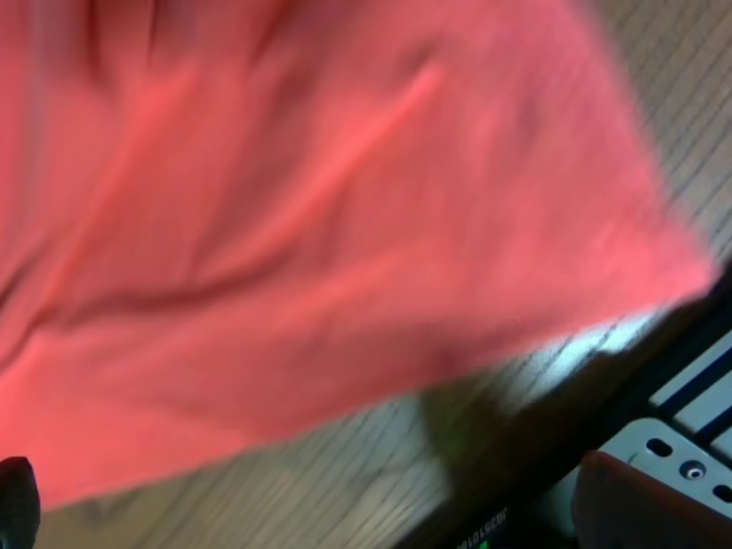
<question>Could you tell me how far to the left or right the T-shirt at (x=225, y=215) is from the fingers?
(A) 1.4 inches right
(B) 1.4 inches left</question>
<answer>B</answer>
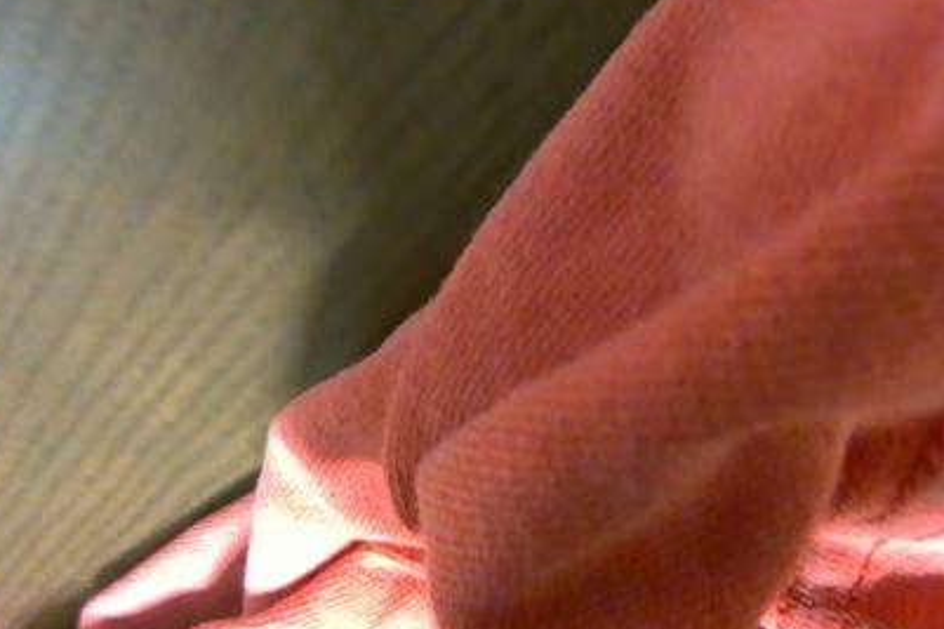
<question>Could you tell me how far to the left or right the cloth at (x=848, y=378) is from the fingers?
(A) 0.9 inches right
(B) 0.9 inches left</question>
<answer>A</answer>
